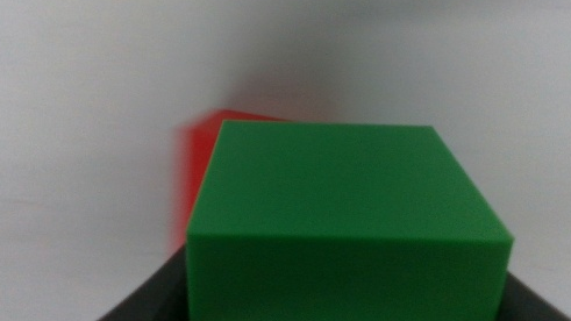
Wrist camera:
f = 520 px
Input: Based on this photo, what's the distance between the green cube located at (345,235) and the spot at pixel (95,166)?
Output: 16.2 centimeters
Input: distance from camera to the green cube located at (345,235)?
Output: 8.3 centimeters
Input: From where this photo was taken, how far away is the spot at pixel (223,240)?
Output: 8.4 centimeters
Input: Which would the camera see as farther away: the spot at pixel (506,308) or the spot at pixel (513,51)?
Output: the spot at pixel (513,51)
